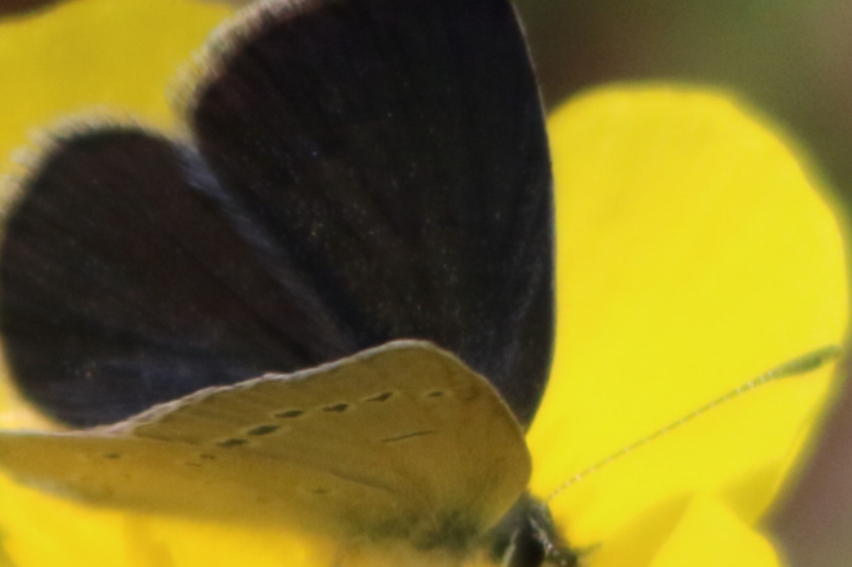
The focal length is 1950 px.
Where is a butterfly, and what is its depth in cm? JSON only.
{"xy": [304, 286], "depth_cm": 3.7}
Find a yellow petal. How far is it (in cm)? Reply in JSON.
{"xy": [679, 301], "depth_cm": 3.9}
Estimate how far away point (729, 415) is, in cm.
3.8
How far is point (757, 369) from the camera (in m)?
0.038
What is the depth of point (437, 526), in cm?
3.5
